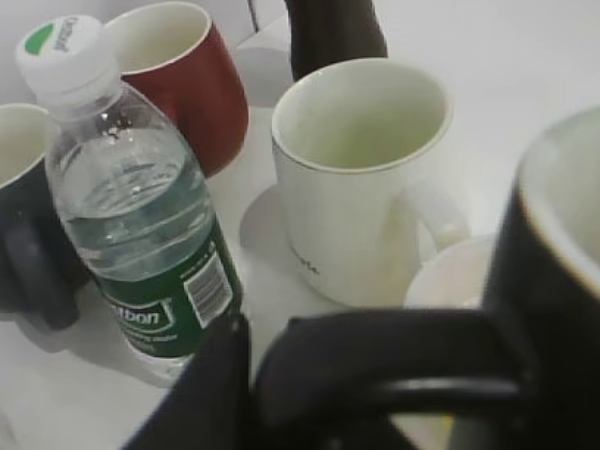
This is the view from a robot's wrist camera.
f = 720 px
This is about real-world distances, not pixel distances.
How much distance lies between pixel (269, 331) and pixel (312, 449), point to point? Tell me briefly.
27.3 centimeters or so.
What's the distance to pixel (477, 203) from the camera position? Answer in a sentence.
The camera is 39.1 centimeters from pixel (477, 203).
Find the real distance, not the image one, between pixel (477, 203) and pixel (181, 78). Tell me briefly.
~17.4 centimeters
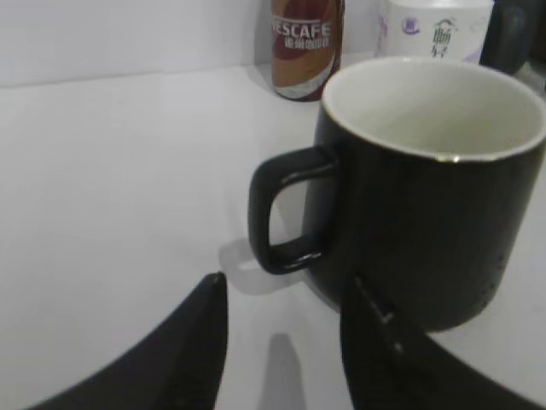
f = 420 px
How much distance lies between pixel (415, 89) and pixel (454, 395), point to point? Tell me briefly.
15.0 centimeters or so.
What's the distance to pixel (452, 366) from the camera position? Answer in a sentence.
The camera is 7.4 centimeters from pixel (452, 366).
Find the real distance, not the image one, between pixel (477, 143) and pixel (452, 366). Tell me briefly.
~12.9 centimeters
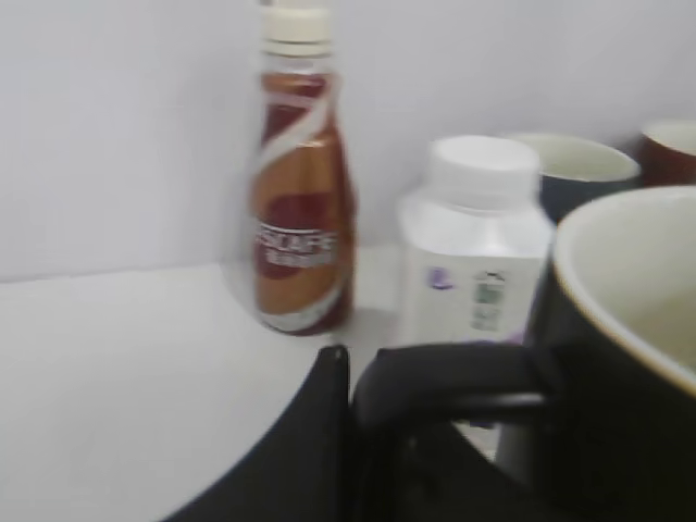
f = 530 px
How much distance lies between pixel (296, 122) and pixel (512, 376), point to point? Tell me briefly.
18.5 centimeters or so.
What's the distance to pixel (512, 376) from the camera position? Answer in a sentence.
The camera is 8.1 centimeters from pixel (512, 376).
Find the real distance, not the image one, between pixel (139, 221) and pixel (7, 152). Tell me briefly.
~7.6 centimeters
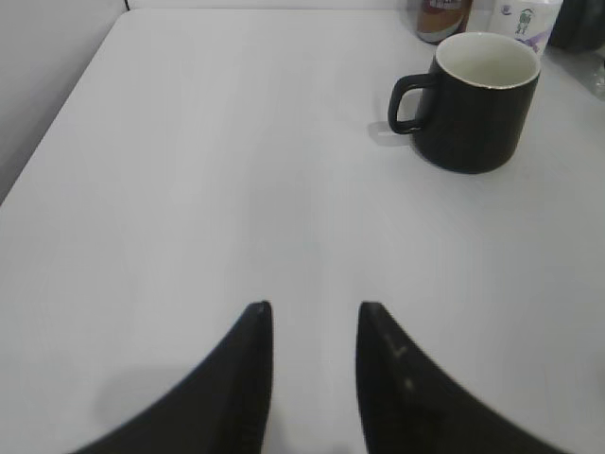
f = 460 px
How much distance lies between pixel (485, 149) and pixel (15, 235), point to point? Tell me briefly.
37.5 centimeters or so.
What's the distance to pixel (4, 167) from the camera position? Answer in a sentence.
The camera is 45.0 centimeters from pixel (4, 167).
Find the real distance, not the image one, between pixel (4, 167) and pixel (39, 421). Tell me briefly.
~28.0 centimeters
